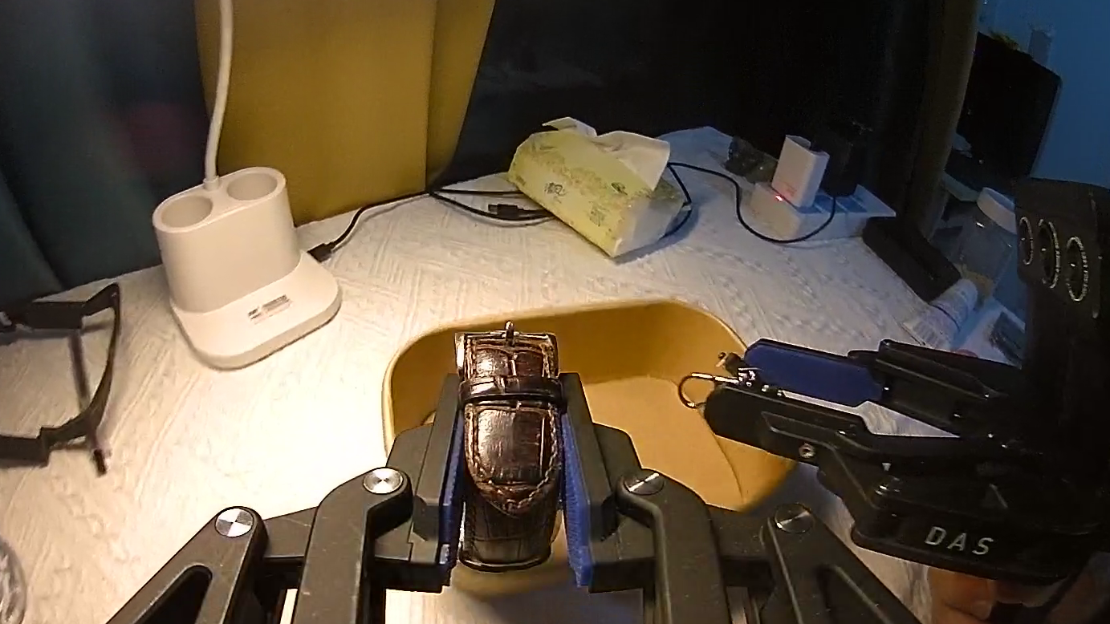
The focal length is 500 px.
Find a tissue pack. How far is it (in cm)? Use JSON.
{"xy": [597, 191], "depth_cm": 34.9}
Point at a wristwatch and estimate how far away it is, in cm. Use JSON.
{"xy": [510, 439], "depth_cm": 9.8}
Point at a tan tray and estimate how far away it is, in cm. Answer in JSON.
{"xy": [645, 319], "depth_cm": 24.2}
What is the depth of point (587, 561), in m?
0.066
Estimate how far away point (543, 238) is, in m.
0.385
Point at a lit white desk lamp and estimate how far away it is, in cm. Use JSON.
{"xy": [248, 263], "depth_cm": 27.1}
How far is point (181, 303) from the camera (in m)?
0.256
